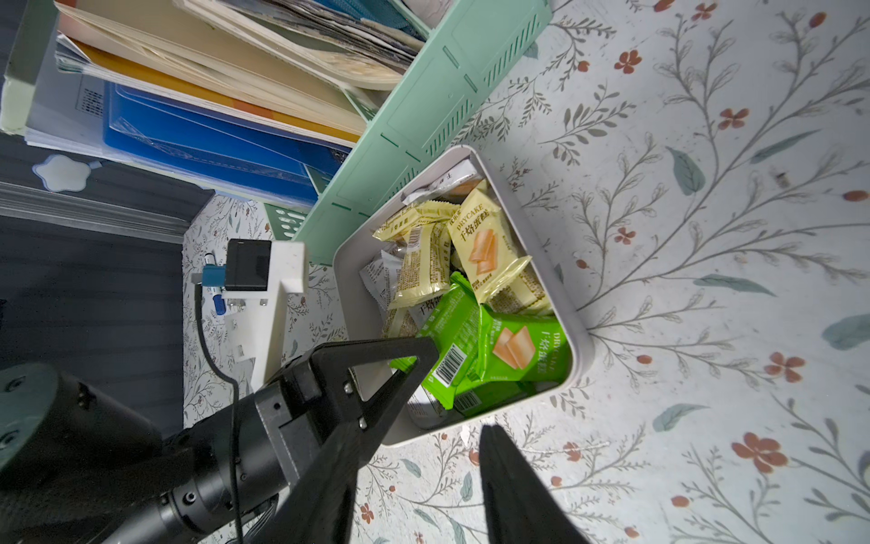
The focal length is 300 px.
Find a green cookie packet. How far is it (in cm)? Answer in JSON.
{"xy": [524, 350], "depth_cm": 21.3}
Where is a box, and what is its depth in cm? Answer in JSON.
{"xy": [360, 246], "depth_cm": 32.7}
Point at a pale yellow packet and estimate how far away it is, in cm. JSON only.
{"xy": [427, 212], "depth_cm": 26.0}
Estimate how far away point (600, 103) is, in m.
0.242
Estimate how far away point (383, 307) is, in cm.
33.2
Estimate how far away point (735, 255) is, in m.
0.186
